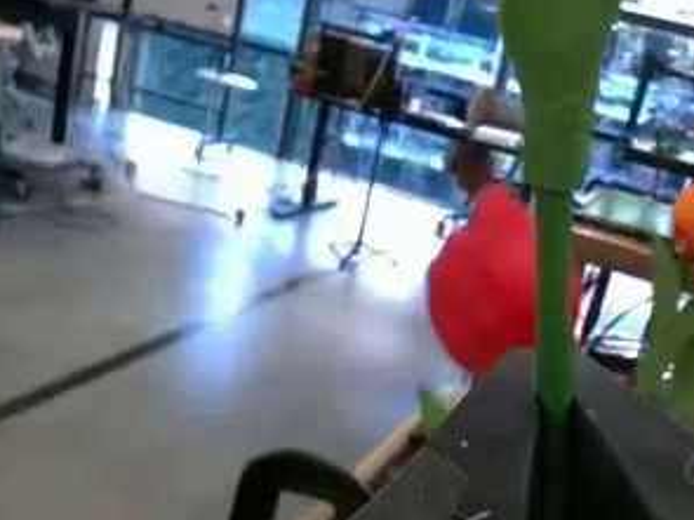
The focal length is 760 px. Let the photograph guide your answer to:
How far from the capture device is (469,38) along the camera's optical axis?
444.3cm

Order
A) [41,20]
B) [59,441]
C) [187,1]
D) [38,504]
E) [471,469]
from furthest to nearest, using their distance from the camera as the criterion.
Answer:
[187,1], [41,20], [59,441], [38,504], [471,469]

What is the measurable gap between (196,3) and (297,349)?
10.319ft

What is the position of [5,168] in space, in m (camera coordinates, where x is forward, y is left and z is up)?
(3.927, 1.591, 0.436)

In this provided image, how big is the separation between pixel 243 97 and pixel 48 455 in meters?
3.555

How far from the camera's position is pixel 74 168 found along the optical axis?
4096mm

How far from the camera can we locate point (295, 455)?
21.72 inches

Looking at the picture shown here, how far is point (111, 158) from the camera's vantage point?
4873 mm

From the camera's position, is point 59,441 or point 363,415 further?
point 363,415

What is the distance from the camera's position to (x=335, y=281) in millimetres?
3687

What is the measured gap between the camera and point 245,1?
5163 millimetres

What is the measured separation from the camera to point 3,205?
3.806m

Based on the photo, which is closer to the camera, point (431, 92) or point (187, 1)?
point (431, 92)

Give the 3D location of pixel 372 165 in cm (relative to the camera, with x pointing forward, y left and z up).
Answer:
(470.1, -17.6, 57.4)

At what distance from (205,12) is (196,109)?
63.1 centimetres

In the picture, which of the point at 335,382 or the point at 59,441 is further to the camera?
the point at 335,382

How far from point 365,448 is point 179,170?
3052 millimetres

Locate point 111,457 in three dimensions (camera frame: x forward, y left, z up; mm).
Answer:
(2055, 583, -502)

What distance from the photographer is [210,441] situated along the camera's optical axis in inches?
86.41

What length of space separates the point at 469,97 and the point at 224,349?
2343 millimetres

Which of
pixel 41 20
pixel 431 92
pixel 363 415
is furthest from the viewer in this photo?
pixel 431 92

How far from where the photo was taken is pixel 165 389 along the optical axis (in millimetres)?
2440

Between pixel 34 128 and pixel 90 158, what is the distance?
0.383m
